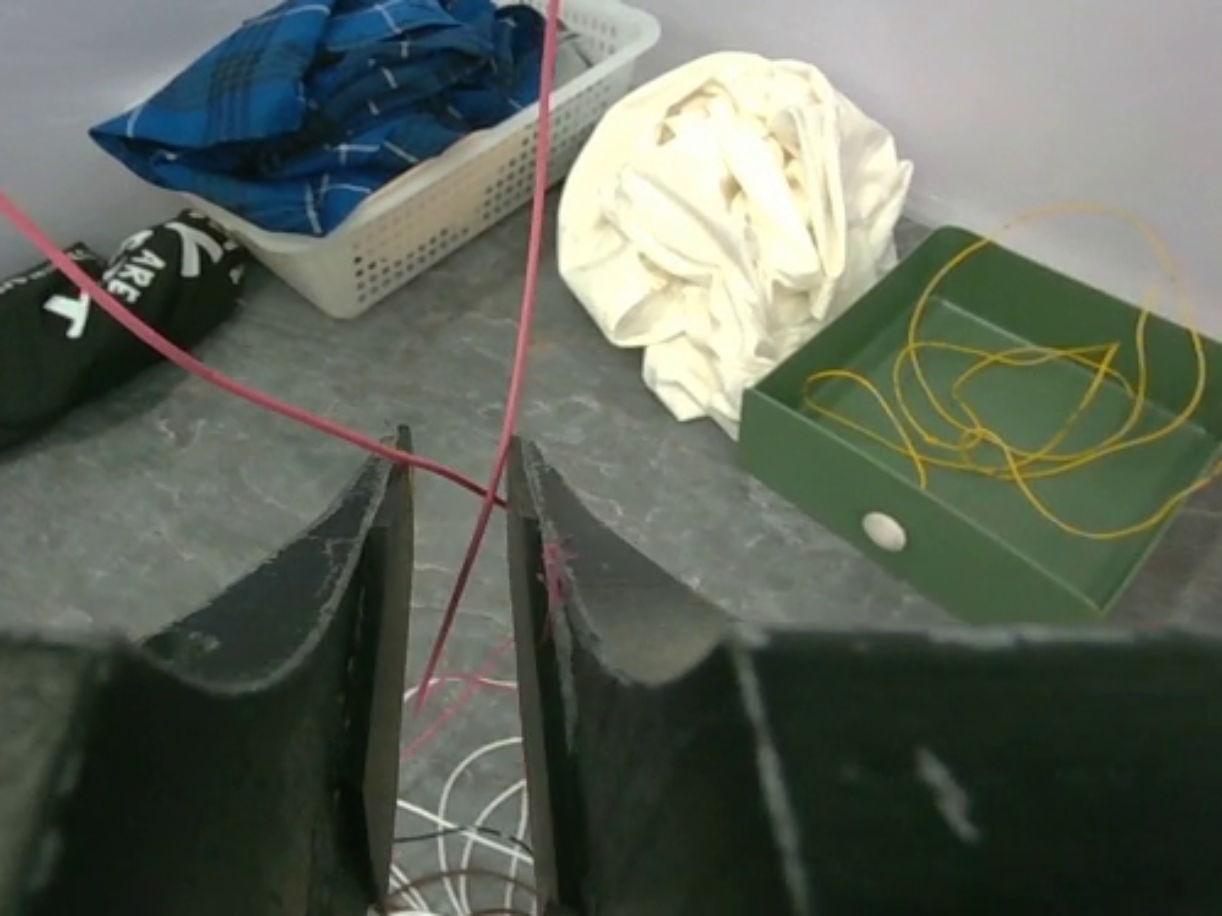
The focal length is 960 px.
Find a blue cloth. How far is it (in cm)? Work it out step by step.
Pixel: (361, 77)
Edges: (272, 8), (383, 181)
Span in the image = √((383 − 272)² + (181 − 8)²) = 206 px
True span ≈ 12.6 cm
Depth = focal length × true span ÷ span in the image = 960 × 12.6 ÷ 206 = 58.7 cm
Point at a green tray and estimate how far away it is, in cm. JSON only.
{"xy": [980, 549], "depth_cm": 42.7}
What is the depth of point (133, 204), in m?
0.77
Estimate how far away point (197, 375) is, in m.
0.65
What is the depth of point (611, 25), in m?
0.73
